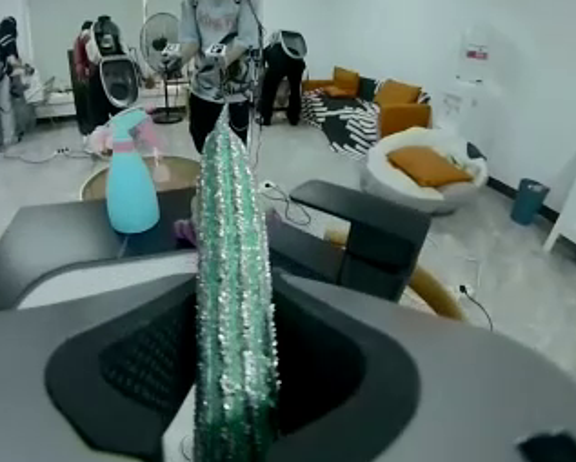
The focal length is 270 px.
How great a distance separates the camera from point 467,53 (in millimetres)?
1769

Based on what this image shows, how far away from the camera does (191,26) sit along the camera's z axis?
1.112m

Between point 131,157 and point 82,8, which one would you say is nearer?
point 131,157

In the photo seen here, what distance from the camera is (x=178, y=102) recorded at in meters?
3.651

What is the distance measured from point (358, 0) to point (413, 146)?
2.389 metres

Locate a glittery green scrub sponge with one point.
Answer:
(229, 351)

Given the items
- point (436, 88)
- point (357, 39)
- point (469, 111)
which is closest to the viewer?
point (469, 111)

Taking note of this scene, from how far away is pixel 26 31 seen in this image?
6.869 ft

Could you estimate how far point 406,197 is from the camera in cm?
178.9

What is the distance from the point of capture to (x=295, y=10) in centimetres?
328.8

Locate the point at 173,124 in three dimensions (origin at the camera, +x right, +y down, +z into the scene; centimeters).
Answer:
(-155.1, -138.8, 329.9)

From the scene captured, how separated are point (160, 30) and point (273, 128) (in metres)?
2.008

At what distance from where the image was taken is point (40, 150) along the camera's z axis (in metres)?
2.229

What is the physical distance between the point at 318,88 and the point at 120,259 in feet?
12.321

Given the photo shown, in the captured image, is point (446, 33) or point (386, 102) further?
point (386, 102)

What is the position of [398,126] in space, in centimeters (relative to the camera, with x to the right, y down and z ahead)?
(114.4, -98.4, 257.0)

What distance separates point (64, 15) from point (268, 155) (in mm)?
3629

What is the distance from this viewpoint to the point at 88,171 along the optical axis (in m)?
2.037
